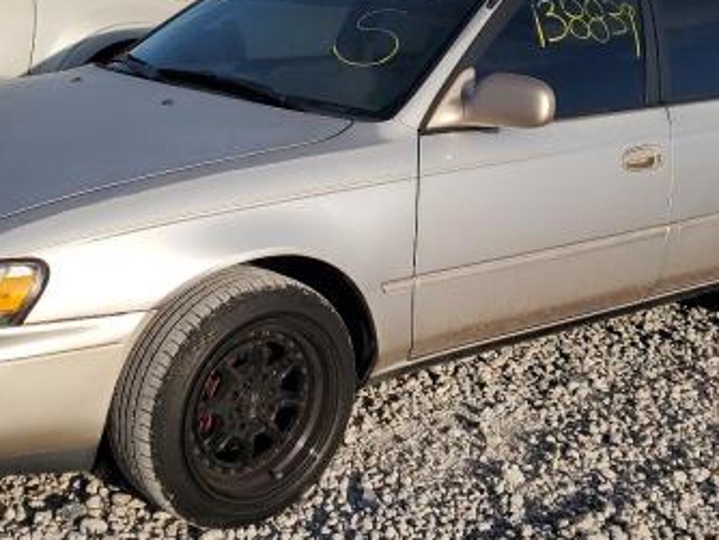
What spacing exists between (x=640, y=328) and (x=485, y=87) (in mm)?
1783

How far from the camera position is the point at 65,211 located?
236 centimetres

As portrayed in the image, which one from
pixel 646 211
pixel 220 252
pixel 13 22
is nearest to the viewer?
pixel 220 252

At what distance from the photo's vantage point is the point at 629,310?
12.3 ft

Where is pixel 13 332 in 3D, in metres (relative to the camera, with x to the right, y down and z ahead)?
(-0.74, 0.13, 2.27)

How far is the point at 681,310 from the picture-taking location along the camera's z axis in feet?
15.2

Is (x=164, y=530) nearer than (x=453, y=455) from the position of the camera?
Yes

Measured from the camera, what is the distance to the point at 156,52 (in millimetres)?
3610

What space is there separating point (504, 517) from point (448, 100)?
1.15 metres

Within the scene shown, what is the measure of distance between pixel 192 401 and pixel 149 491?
0.24 meters

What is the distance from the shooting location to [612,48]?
3528mm

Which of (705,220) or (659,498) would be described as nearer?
(659,498)

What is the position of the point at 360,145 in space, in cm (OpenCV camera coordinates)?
(0, -33, 282)

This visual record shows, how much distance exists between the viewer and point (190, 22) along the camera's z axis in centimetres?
375

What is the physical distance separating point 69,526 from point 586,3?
228 cm

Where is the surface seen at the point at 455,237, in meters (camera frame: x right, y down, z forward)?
(0.27, -0.09, 3.01)

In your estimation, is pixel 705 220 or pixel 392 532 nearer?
pixel 392 532

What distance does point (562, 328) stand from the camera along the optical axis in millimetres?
3507

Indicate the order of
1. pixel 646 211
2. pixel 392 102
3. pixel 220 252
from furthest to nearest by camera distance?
pixel 646 211 → pixel 392 102 → pixel 220 252

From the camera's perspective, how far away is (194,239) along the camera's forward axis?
249cm

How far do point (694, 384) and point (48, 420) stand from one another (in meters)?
2.39

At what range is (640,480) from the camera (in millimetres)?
3114

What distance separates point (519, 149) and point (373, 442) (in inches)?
38.4
